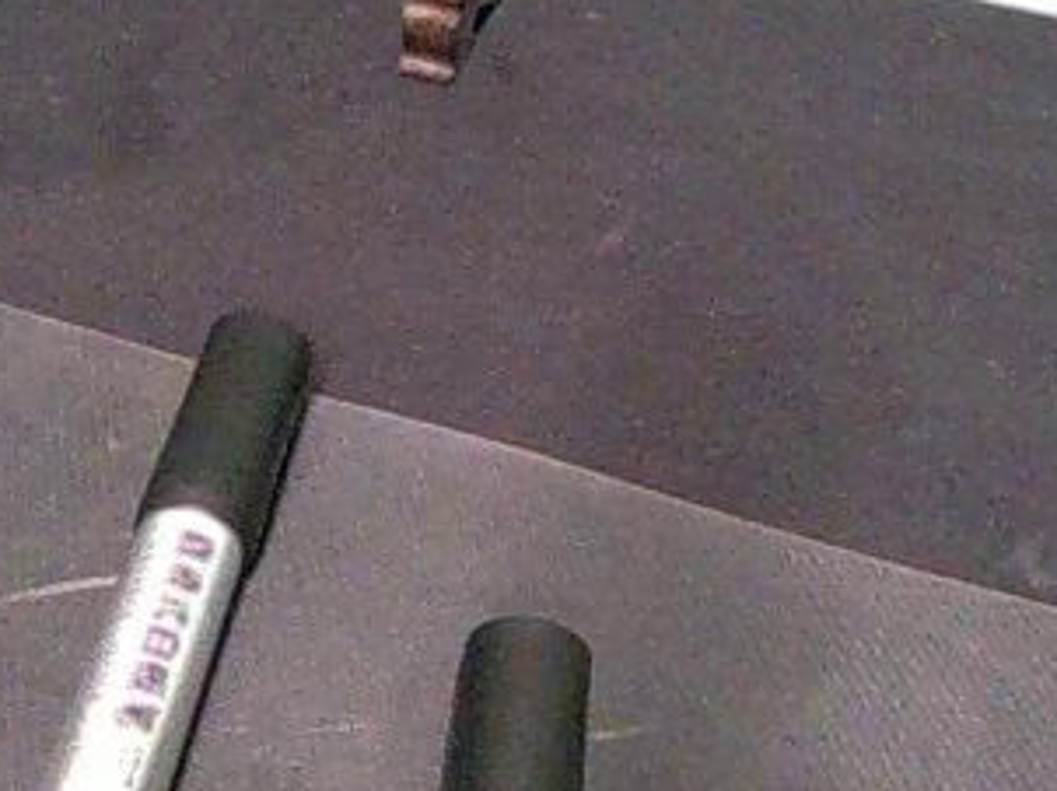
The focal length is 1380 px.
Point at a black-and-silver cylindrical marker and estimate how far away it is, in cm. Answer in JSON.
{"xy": [208, 505], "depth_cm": 21.1}
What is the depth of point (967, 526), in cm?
24.1
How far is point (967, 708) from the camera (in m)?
0.214
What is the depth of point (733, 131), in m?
0.323
